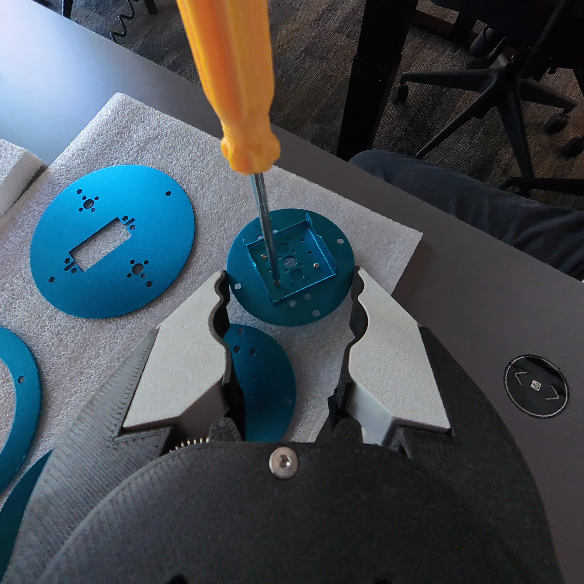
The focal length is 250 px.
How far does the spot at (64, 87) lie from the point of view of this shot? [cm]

22.3cm

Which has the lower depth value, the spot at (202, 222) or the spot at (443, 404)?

the spot at (443, 404)

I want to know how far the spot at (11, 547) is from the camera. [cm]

13.3cm

